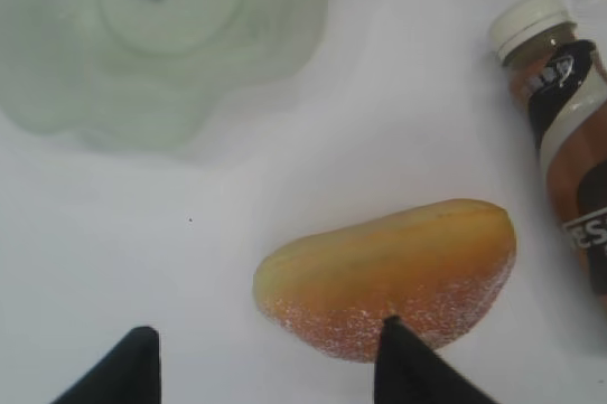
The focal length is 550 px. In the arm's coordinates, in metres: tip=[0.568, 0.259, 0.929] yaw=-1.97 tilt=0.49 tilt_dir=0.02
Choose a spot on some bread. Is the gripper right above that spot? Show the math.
Bread: pixel (431, 265)
Spot straight below the gripper: (320, 317)
Error right in the image ~ 0.045 m
Error up in the image ~ 0.022 m
Image right, in the arm's axes = (cos(yaw), sin(yaw)) = (cos(-1.97), sin(-1.97)) = (-0.389, -0.921)
Image up, in the arm's axes = (-sin(yaw), cos(yaw)) = (0.921, -0.389)
Move = error right * image right + error up * image up = 0.045 * (-0.389, -0.921) + 0.022 * (0.921, -0.389) = (0.003, -0.050) m
New position = tip + move = (0.568, 0.259) + (0.003, -0.050) = (0.571, 0.209) m
Length of the move = sqrt(0.003**2 + (-0.050)**2) = 0.050 m
Lined up (within 0.02 m)? 0.050 >= 0.02, so no
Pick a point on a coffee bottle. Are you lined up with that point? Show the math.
Coffee bottle: pixel (561, 84)
Spot straight below the gripper: (320, 317)
Error right in the image ~ 0.099 m
Error up in the image ~ 0.098 m
Image right, in the arm's axes = (cos(yaw), sin(yaw)) = (cos(-1.97), sin(-1.97)) = (-0.389, -0.921)
Image up, in the arm's axes = (-sin(yaw), cos(yaw)) = (0.921, -0.389)
Move = error right * image right + error up * image up = 0.099 * (-0.389, -0.921) + 0.098 * (0.921, -0.389) = (0.052, -0.129) m
New position = tip + move = (0.568, 0.259) + (0.052, -0.129) = (0.620, 0.130) m
Length of the move = sqrt(0.052**2 + (-0.129)**2) = 0.139 m
Lined up (within 0.02 m)? 0.139 >= 0.02, so no
